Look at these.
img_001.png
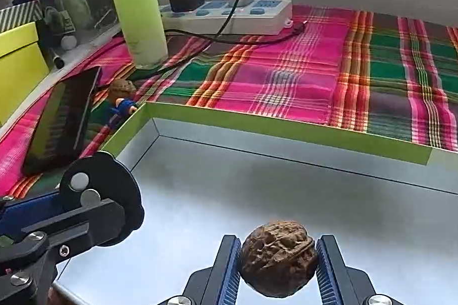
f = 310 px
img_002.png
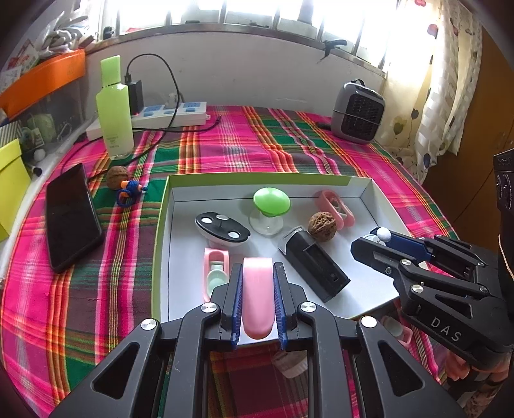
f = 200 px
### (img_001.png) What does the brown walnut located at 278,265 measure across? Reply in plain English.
Close to 3.0 cm.

